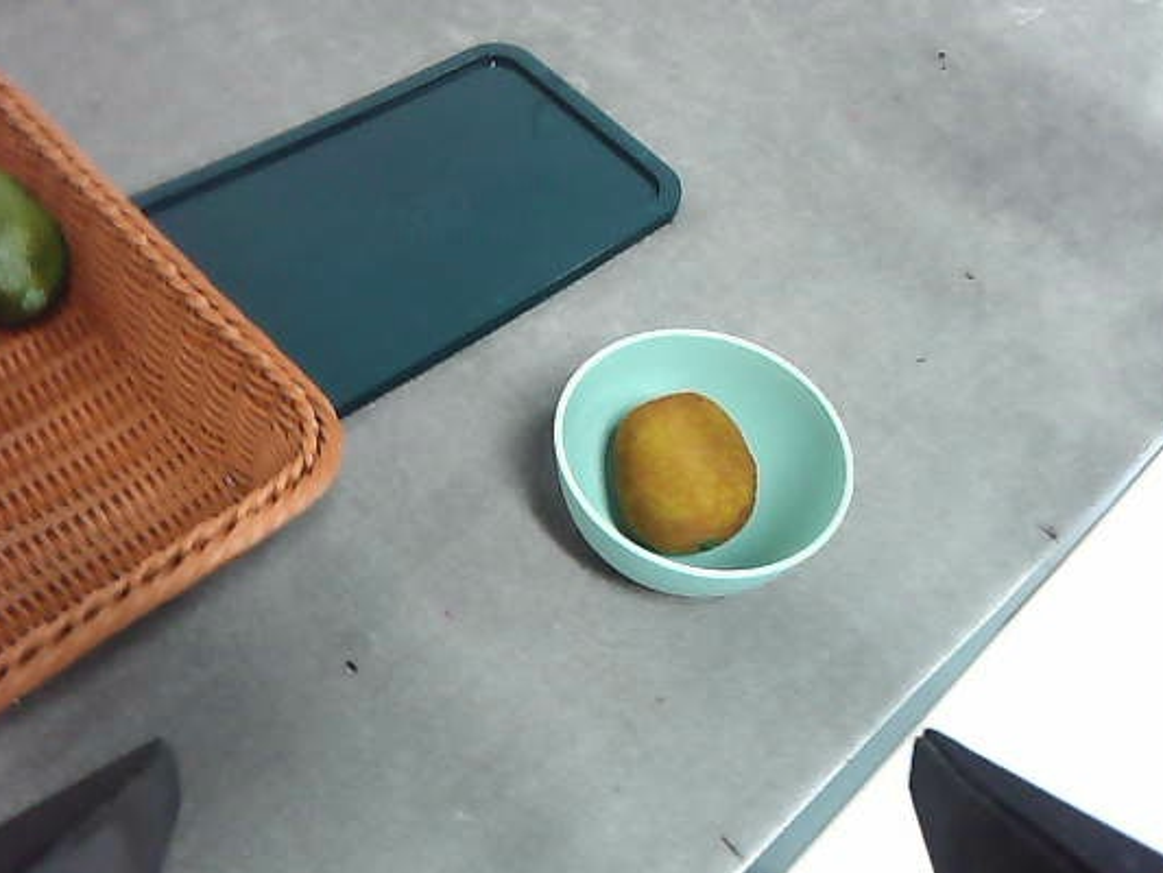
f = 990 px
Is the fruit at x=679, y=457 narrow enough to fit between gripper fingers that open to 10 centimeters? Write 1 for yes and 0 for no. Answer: 1
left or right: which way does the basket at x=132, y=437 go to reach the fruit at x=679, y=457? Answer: Right
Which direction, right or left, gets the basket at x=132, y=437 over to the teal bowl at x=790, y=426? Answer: Right
